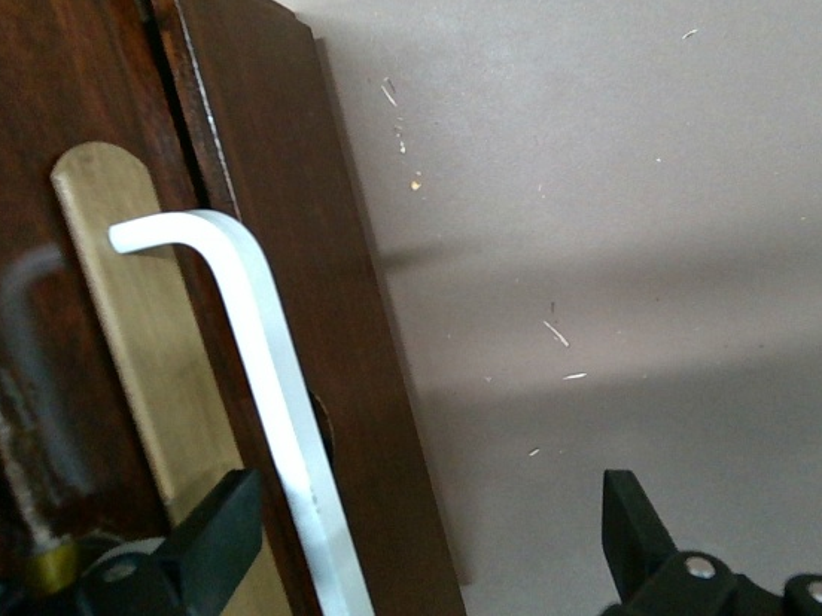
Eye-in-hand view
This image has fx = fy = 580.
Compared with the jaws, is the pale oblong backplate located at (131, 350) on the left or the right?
Going by the photo, left.
